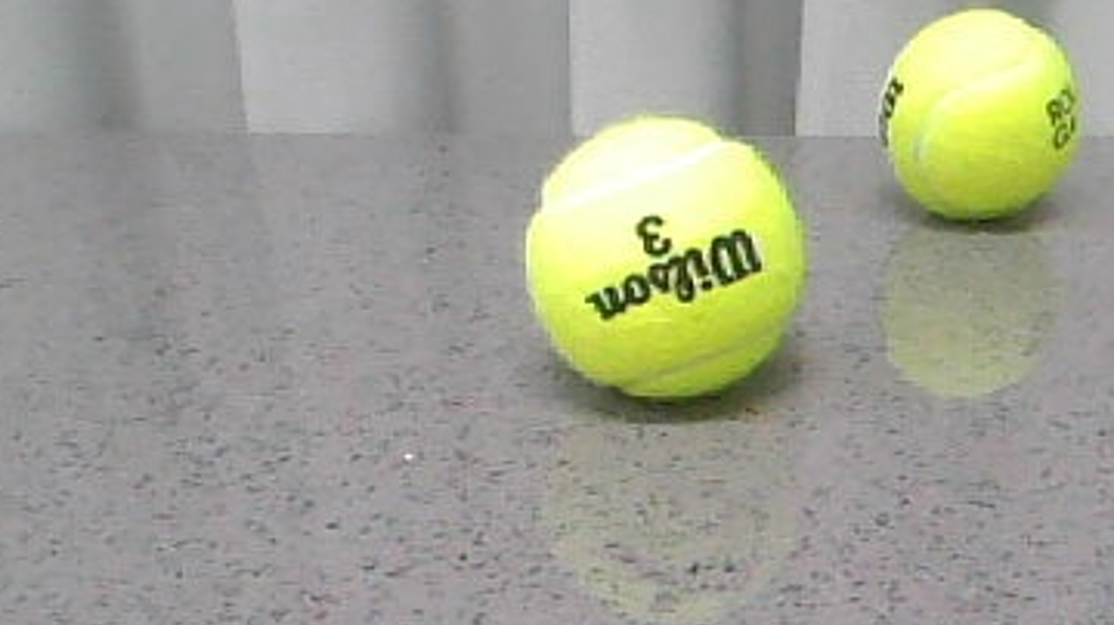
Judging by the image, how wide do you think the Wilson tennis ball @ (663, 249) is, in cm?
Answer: 6.8 cm.
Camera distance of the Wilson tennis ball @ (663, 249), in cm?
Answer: 36.0 cm.
